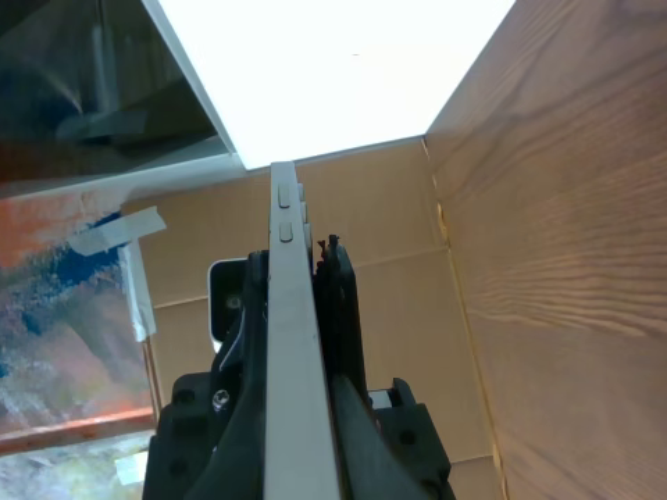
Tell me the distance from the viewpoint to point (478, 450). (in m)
0.847
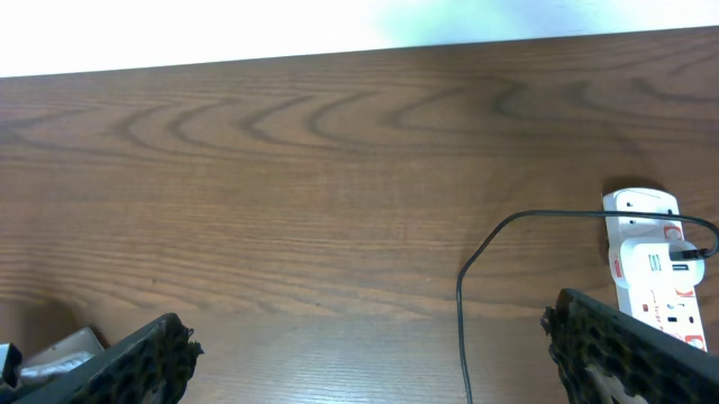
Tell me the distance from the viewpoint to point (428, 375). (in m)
0.406
